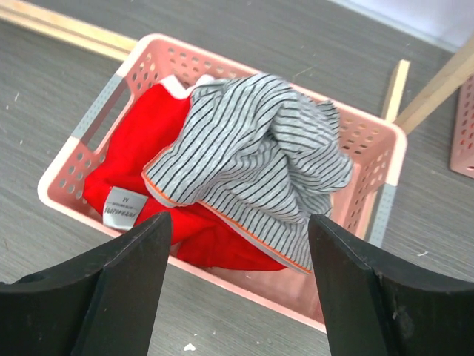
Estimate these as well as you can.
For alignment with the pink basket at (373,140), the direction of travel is right.
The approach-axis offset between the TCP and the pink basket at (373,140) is 17.4cm.
